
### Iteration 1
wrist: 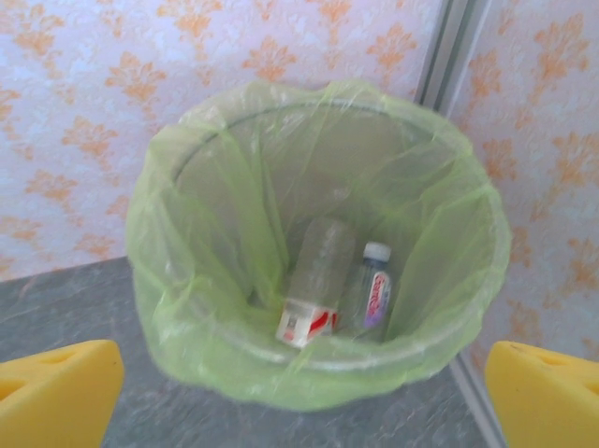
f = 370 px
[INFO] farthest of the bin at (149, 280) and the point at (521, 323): The point at (521, 323)
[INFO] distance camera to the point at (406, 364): 21 cm
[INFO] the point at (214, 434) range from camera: 42 cm

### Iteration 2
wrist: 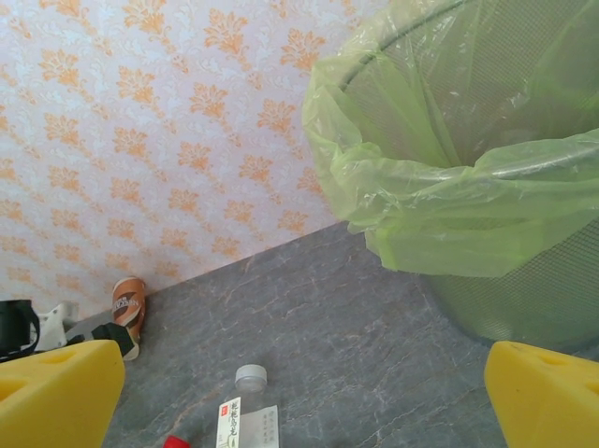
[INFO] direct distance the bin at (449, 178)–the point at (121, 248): 65 cm

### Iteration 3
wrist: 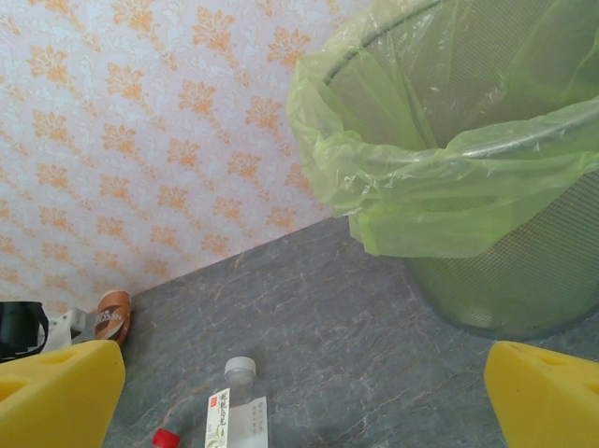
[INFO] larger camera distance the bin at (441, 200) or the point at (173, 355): The point at (173, 355)
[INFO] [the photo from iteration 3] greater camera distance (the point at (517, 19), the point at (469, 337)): The point at (469, 337)
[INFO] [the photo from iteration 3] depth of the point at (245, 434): 44 cm
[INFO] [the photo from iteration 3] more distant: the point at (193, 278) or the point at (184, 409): The point at (193, 278)
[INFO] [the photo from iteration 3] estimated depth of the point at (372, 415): 40 cm
